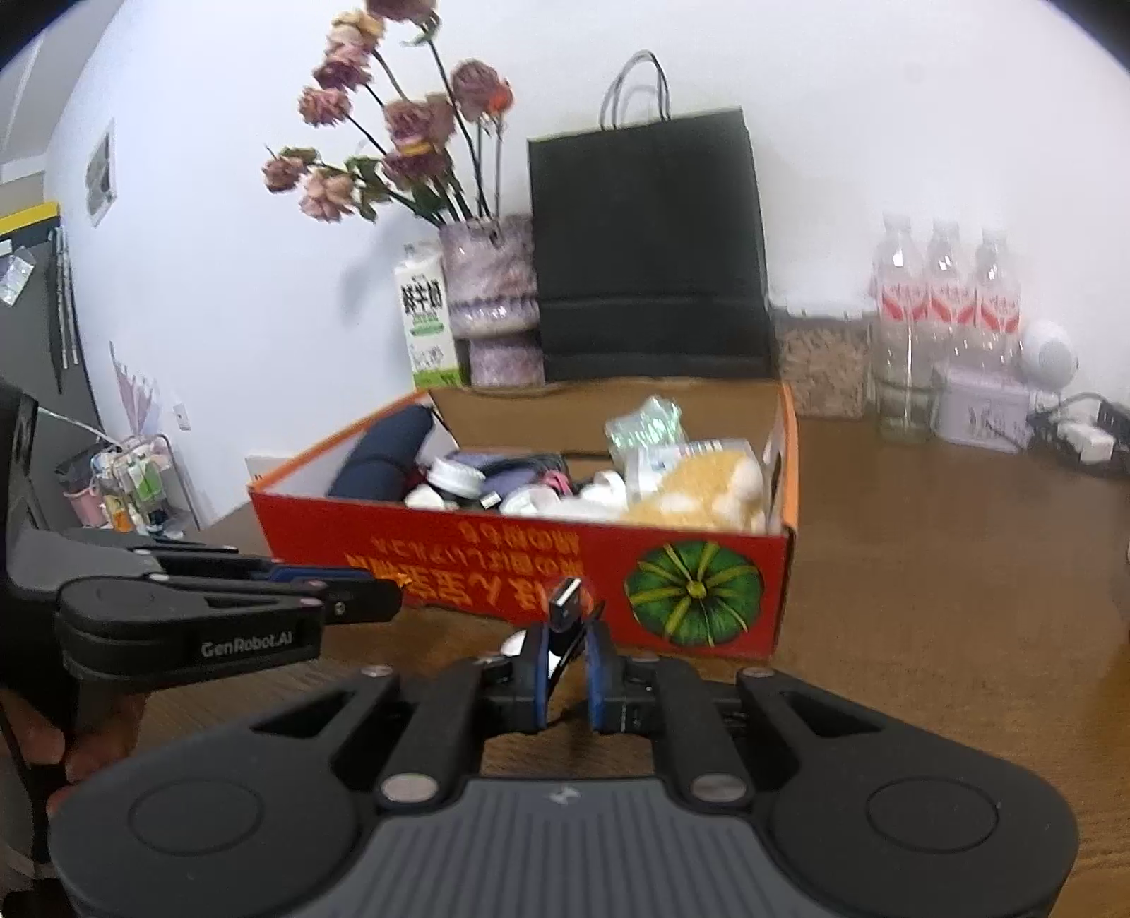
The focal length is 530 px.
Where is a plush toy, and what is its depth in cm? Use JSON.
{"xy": [715, 492], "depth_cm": 25.0}
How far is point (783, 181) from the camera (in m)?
0.489
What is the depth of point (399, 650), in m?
0.264
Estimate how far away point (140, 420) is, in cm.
149.2
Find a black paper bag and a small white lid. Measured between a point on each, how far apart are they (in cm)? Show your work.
Black paper bag: pixel (649, 240), depth ~ 49.6 cm
Small white lid: pixel (449, 476), depth ~ 36.6 cm
Offset in the image plane ~ 31.0 cm
Depth offset = 49.6 - 36.6 = 13.0 cm
Total distance = sqrt(offset in the image plane**2 + depth offset**2) = sqrt(31.0**2 + 13.0**2) = 33.6 cm
